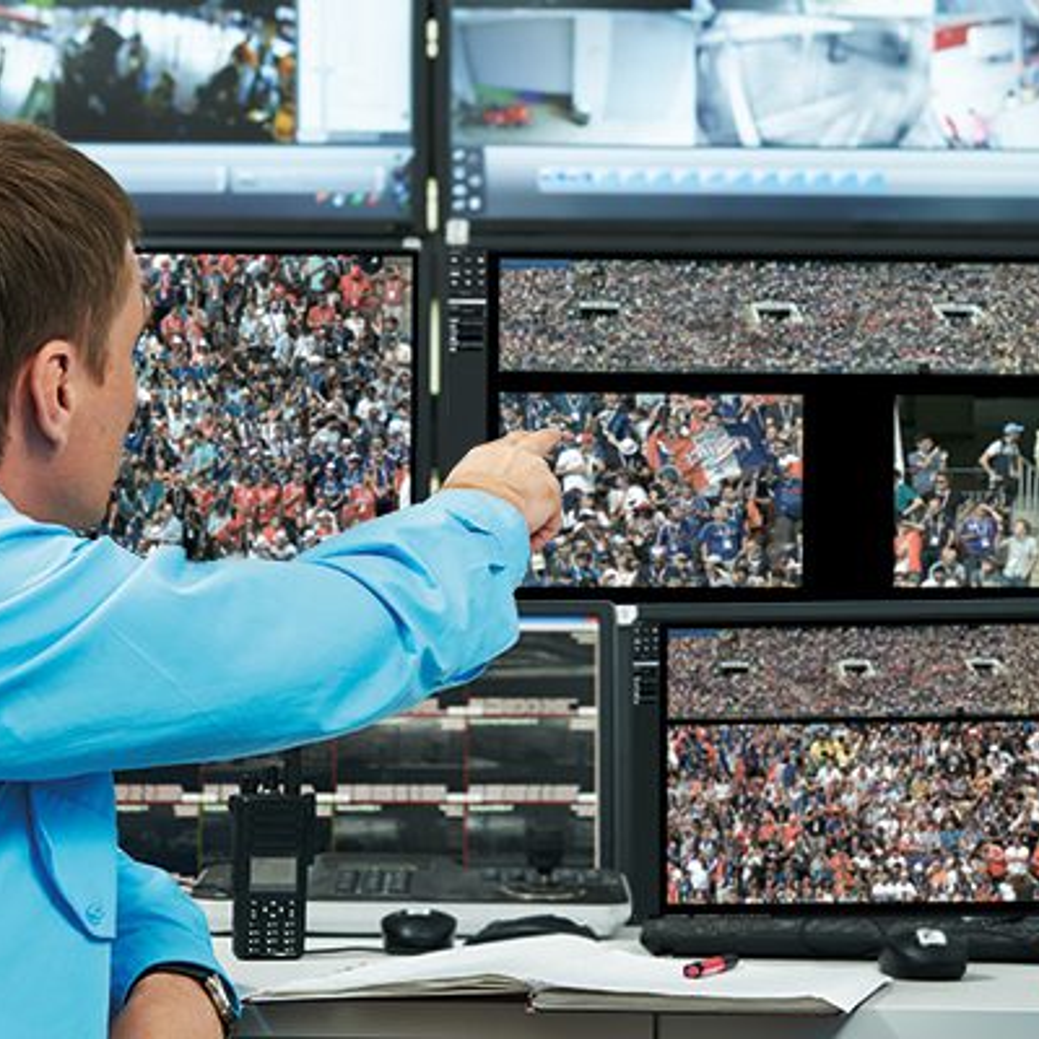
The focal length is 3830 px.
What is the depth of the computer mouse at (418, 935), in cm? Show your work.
Opposite edges: (380, 932), (456, 932)
True span across the line of sight ≈ 6.7 cm
Span in the image = 456 − 380 = 76 px
Distance = focal length × true span / span in the image = 3830 × 6.7 / 76 = 337.6 cm
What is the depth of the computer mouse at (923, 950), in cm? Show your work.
Opposite edges: (878, 955), (967, 955)
True span across the line of sight ≈ 7.6 cm
Span in the image = 967 − 878 = 89 px
Distance = focal length × true span / span in the image = 3830 × 7.6 / 89 = 327.1 cm
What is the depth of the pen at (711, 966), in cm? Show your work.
Opposite edges: (682, 972), (739, 959)
True span across the line of sight ≈ 4.9 cm
Span in the image = √((739 − 682)² + (972 − 959)²) = 58 px
Distance = focal length × true span / span in the image = 3830 × 4.9 / 58 = 323.6 cm
